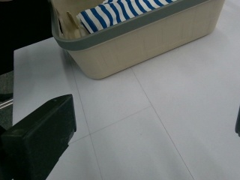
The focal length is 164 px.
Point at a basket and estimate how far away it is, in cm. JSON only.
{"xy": [146, 34], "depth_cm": 22.1}
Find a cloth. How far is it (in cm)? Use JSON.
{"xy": [113, 13], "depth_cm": 29.8}
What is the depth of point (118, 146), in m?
0.20
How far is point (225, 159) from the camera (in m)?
0.18
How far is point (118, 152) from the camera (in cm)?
19.8
